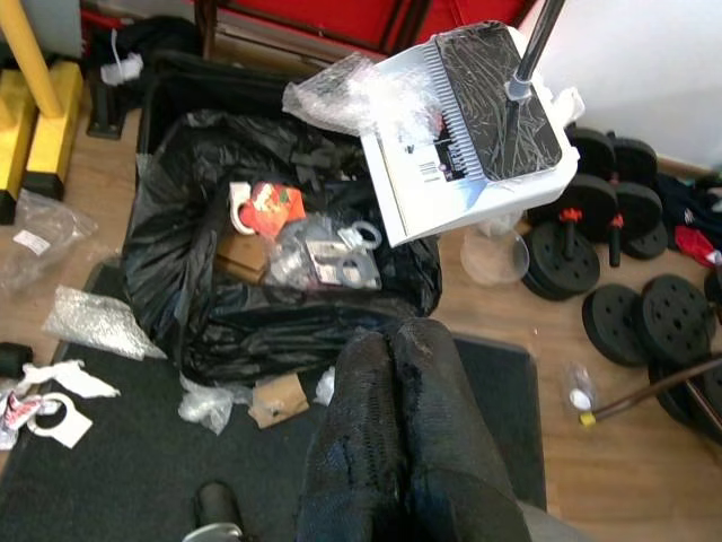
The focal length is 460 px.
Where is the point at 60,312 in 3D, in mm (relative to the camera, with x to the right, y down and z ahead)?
(-527, 69, 785)

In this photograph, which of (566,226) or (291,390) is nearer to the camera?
(291,390)

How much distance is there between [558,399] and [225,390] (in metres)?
0.73

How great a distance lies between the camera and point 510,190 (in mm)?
593

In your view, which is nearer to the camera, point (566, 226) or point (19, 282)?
point (19, 282)

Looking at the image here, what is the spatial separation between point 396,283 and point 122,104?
71.6cm

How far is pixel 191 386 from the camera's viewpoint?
0.78m

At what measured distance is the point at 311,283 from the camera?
790 millimetres

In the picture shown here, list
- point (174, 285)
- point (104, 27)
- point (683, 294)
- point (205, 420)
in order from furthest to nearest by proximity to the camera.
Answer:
point (683, 294)
point (104, 27)
point (205, 420)
point (174, 285)

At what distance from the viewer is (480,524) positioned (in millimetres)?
69

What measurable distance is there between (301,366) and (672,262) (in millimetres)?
1181

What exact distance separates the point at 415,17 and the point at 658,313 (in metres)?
0.92

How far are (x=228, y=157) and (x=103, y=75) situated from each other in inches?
16.02

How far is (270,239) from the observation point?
81.9 centimetres

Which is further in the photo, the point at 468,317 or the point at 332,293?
the point at 468,317

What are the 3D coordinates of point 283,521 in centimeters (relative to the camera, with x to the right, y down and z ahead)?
(-13.9, 41.9, 77.0)

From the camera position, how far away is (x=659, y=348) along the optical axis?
1102 millimetres

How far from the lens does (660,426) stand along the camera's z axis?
1.09m

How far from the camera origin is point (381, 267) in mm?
879

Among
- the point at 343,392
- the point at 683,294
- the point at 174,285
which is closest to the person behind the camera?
the point at 343,392

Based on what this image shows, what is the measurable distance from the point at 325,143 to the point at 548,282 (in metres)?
0.64

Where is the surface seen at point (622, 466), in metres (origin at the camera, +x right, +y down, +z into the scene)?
(0.572, 0.436, 1.023)

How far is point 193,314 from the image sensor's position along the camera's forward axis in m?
0.68
